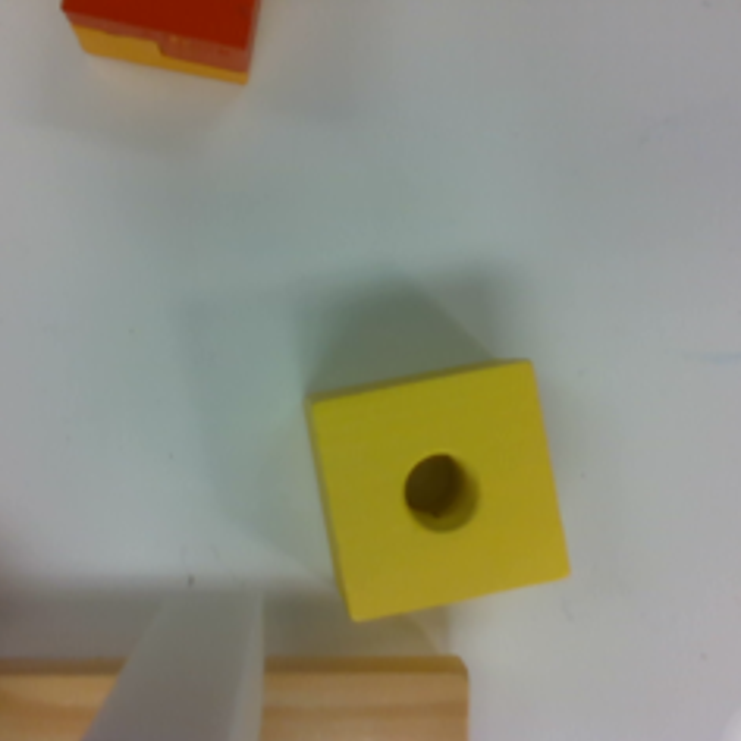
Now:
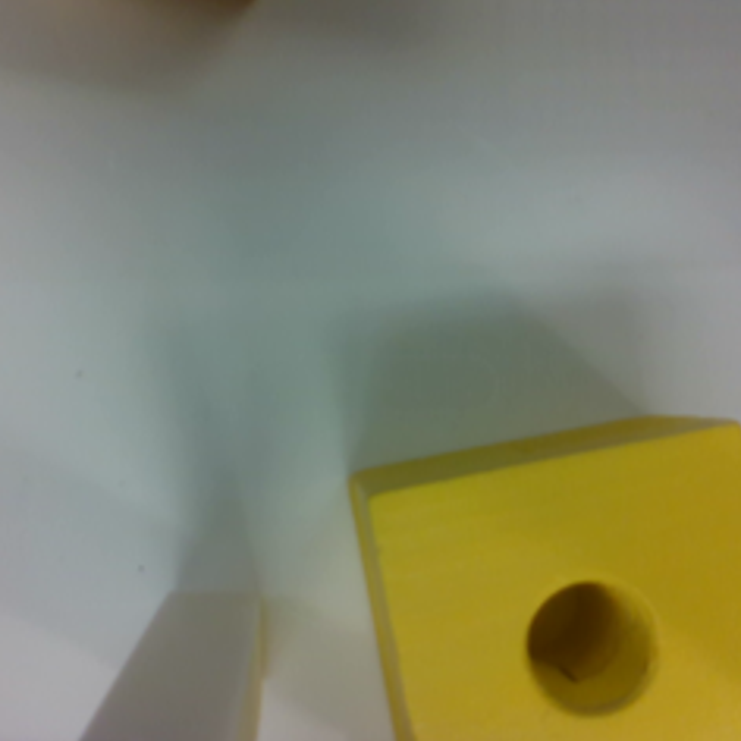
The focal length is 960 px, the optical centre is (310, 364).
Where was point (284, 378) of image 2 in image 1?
[262, 333]
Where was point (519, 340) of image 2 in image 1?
[414, 309]
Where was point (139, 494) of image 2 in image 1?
[169, 406]
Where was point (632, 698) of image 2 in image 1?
[465, 522]
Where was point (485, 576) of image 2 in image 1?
[380, 449]
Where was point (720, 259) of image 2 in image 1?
[544, 258]
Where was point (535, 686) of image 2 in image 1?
[408, 514]
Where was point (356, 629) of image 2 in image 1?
[307, 493]
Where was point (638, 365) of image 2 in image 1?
[491, 326]
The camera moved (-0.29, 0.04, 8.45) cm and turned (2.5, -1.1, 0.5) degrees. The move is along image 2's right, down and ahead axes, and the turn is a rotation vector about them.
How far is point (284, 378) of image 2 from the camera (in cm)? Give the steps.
Match in image 1: (262, 333)
Lens distortion: small
Without the rotation = (262, 333) rotated by (-2.5, 1.1, -0.5) degrees = (280, 375)
Parallax in x = 280 − 284 = -4 px, too small to triangulate
Depth by eye ≈ 15.4 cm
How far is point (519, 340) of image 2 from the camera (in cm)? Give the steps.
Match in image 1: (414, 309)
Lens distortion: small
Without the rotation = (414, 309) rotated by (-2.5, 1.1, -0.5) degrees = (432, 350)
Parallax in x = 432 − 519 = -87 px
Pixels from centre = 432 − 310 = 122 px
Depth = (focal length × move right − pixels from centre × move ahead) / parallax = (960 × (-0.29) − 122 × 8.45) / (-87) = (-278.4 − 1030.9) / (-87) = -1309.3 / (-87) = 15.0 cm
